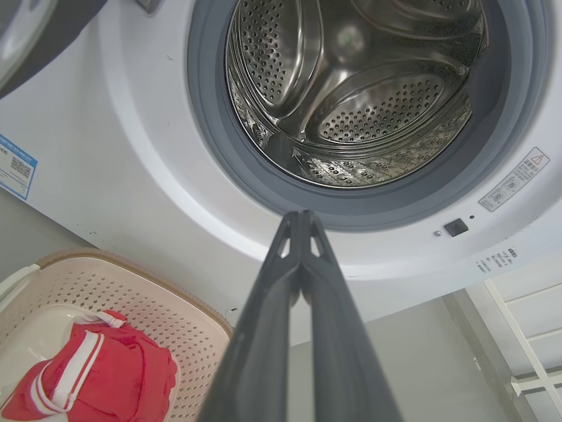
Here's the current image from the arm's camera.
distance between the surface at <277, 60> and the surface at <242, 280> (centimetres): 48.4
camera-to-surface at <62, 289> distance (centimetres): 39.9
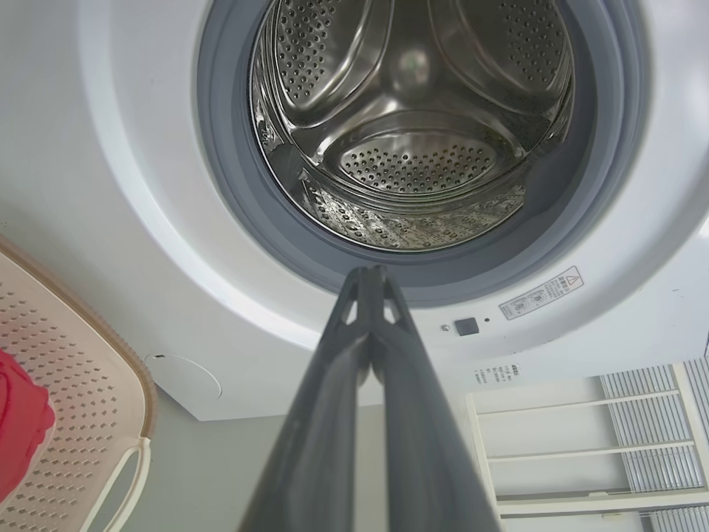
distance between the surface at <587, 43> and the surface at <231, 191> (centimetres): 30.2
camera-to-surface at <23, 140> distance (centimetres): 32.0
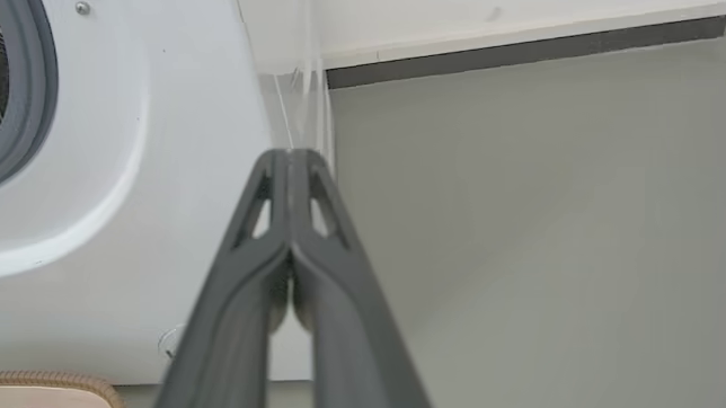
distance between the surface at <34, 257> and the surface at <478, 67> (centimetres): 81.2
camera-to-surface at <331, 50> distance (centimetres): 100.4
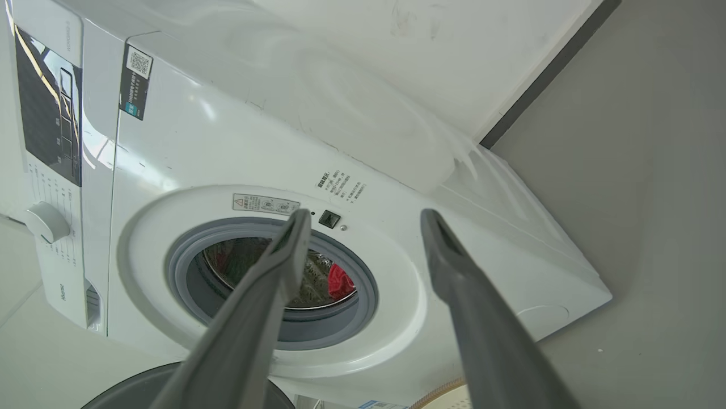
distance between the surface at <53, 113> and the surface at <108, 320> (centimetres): 40.8
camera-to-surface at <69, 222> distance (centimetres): 36.4
